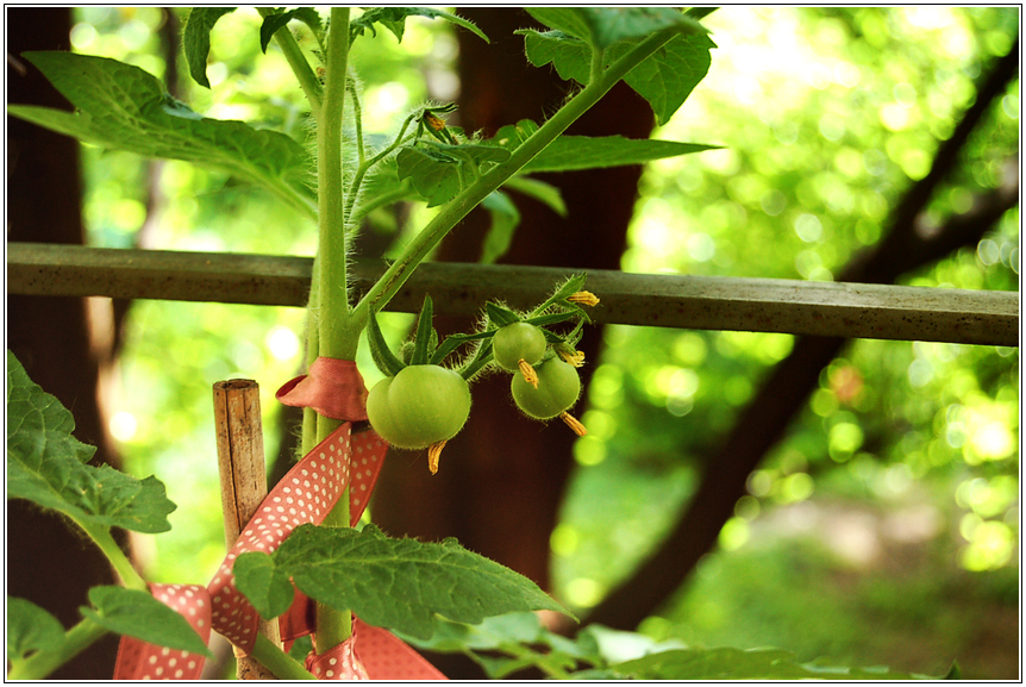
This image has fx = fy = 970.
the horizontal wooden beam range from camera	41.8 cm
the bamboo stake near (241, 482) grip opening	1.5 cm
the green tomato near (419, 406) grasp width	3.2 cm
